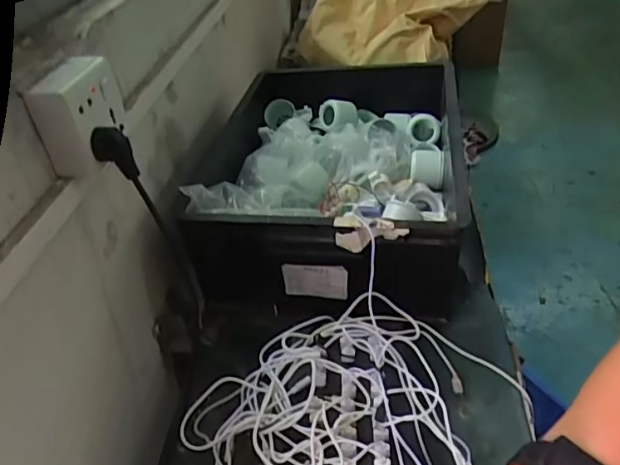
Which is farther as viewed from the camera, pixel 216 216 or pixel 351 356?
pixel 216 216

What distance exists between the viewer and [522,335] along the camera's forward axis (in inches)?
60.03

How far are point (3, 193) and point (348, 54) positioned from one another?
0.975m

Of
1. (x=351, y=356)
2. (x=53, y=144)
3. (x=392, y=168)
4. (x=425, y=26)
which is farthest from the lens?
(x=425, y=26)

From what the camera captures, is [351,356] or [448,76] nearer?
[351,356]

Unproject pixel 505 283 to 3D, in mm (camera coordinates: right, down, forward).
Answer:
(601, 157, 1625)

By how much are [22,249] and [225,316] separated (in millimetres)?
310

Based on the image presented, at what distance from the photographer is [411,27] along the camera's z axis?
3.751 feet

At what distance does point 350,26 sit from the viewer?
1.345 m

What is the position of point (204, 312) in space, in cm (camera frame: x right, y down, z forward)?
(-14.9, 11.3, 74.3)

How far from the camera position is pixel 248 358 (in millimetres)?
703

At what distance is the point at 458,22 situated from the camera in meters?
1.156

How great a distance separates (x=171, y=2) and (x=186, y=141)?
21.1 cm

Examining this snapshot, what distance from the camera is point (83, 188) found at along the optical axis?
0.515 m

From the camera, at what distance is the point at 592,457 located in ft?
0.872

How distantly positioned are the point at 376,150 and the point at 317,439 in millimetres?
485

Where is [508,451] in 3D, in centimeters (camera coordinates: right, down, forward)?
(21.1, 23.3, 56.4)

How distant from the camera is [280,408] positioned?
0.529 meters

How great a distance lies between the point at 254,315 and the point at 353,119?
448mm

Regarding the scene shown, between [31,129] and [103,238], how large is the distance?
0.155 metres

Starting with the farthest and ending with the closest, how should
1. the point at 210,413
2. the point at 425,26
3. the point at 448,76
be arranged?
1. the point at 425,26
2. the point at 448,76
3. the point at 210,413

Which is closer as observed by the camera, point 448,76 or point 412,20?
point 448,76

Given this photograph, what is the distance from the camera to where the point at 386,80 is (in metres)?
0.984
